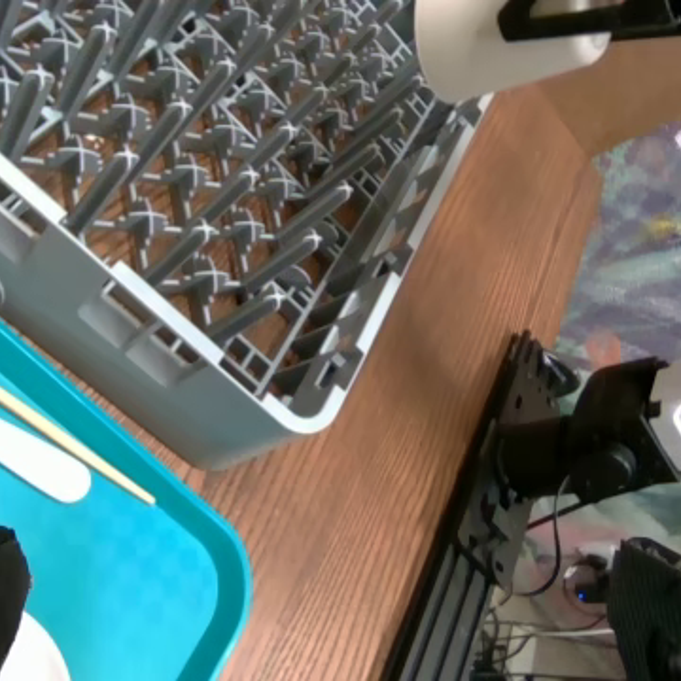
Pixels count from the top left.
gripper-frame vertical shift to the teal tray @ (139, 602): 20 centimetres down.
the teal tray range from camera: 34 centimetres.
the teal tray left or right of hand: Left.
